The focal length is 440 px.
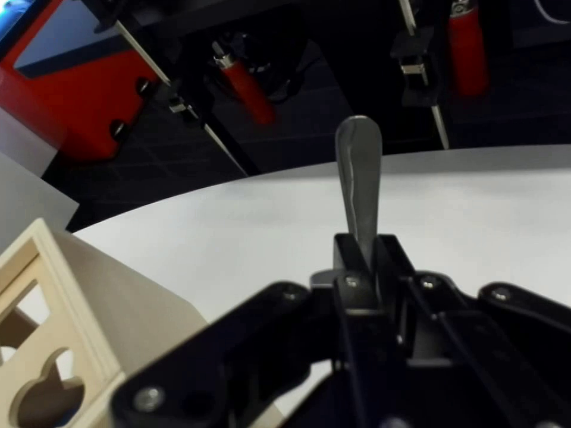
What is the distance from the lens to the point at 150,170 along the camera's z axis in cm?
176.9

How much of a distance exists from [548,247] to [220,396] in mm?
230

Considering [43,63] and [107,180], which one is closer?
[43,63]

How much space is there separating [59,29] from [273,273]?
0.313m

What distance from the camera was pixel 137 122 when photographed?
6.653ft

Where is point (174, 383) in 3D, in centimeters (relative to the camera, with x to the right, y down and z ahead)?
(-2.2, 3.4, 8.7)

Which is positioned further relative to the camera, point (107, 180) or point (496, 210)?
point (107, 180)

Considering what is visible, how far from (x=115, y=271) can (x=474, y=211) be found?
227 millimetres

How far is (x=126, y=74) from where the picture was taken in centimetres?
200.4

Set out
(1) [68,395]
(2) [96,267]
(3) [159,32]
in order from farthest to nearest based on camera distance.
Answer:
(3) [159,32], (2) [96,267], (1) [68,395]

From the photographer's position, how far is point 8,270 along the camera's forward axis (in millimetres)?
239

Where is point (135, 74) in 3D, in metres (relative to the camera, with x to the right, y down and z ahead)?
(-0.702, -0.652, 2.042)

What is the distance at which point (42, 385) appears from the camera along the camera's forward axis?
19.5 cm

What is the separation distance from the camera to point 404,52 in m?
0.248

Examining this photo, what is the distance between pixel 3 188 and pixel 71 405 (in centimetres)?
157.9

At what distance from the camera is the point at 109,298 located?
21.4 centimetres

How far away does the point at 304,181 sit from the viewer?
1.183 feet

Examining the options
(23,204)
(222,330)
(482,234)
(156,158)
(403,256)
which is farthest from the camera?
(156,158)

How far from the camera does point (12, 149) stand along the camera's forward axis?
185.7cm

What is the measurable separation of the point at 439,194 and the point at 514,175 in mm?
47

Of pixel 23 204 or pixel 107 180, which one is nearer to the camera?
pixel 23 204

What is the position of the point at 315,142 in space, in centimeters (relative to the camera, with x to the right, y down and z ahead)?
(9.8, -23.4, 142.2)

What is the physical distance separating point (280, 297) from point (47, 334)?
0.144 m
